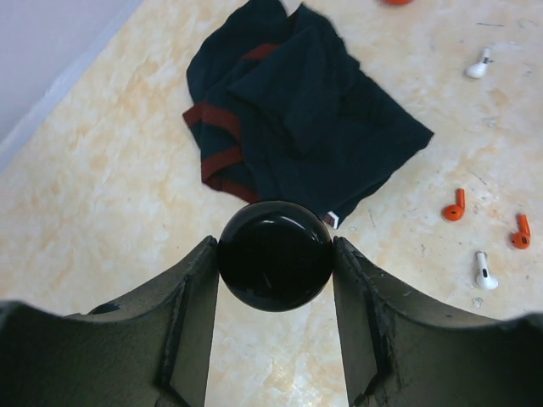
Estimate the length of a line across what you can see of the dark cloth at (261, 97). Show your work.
Real size ≈ 22.7 cm
Endpoints: (207, 38), (358, 202)
Size in the image = √((358 − 207)² + (202 − 38)²) = 223 px
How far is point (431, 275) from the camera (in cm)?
31.3
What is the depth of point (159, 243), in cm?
38.9
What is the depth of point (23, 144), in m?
0.462
